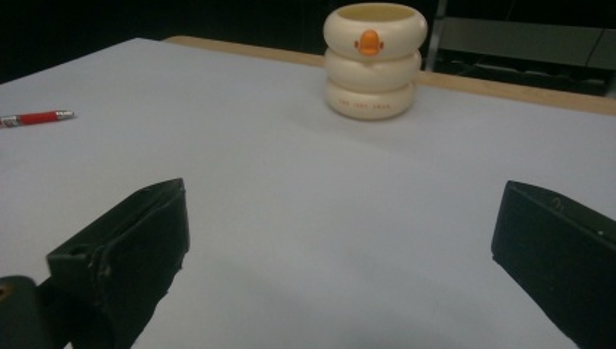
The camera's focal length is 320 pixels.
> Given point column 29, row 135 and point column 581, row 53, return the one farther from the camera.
point column 581, row 53
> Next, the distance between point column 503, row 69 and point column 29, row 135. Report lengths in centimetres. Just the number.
210.7
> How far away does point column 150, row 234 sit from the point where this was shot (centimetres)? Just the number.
6.9
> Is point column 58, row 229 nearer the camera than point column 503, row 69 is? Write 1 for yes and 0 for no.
1
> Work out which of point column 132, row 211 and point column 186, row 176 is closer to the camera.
point column 132, row 211
